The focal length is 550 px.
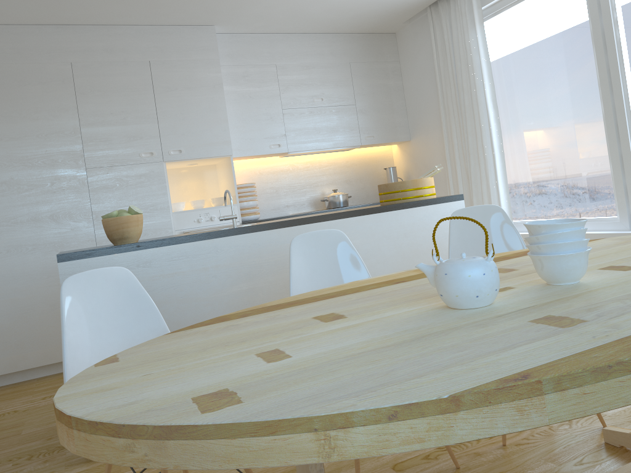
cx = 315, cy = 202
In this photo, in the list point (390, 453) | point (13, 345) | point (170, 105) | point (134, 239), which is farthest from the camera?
point (170, 105)

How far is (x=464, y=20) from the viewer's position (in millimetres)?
4699

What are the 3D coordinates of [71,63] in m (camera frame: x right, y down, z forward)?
(-1.93, -1.09, 4.31)

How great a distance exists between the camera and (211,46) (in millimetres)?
4774

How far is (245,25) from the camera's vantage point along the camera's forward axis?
4910mm

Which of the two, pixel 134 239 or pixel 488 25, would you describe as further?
pixel 488 25

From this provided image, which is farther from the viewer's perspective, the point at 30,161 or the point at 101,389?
the point at 30,161

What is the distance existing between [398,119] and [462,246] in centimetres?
337

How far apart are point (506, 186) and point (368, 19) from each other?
2063 millimetres

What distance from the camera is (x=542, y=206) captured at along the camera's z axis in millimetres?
4385

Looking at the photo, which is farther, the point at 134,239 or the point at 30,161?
the point at 30,161

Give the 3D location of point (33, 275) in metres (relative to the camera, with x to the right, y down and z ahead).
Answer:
(-2.13, 0.56, 4.12)

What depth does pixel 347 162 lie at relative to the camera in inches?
232

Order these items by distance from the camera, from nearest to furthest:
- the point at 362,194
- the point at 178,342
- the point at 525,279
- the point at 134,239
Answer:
the point at 178,342 < the point at 525,279 < the point at 134,239 < the point at 362,194

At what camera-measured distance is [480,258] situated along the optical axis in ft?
4.12

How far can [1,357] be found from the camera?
158 inches

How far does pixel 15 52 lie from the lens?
13.7 ft

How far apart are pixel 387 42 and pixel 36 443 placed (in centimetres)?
468

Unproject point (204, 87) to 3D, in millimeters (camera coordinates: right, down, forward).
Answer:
(-964, -997, 4727)

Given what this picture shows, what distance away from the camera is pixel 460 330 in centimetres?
107

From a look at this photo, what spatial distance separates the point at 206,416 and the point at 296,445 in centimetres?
14

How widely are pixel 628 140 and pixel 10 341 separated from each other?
458cm

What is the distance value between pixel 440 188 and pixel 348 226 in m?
2.48
